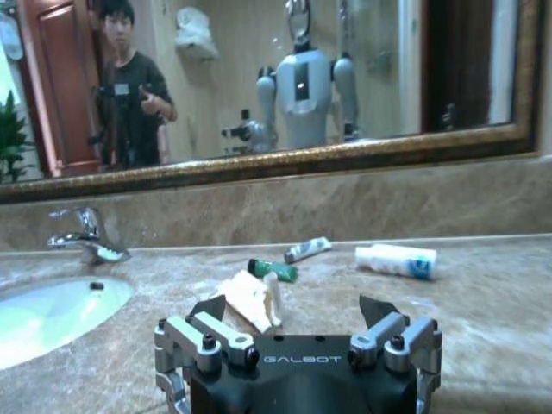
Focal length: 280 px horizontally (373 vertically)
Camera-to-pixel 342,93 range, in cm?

140

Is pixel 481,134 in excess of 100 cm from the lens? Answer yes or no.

No.

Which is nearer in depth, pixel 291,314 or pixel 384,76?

pixel 291,314

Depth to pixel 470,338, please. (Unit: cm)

36

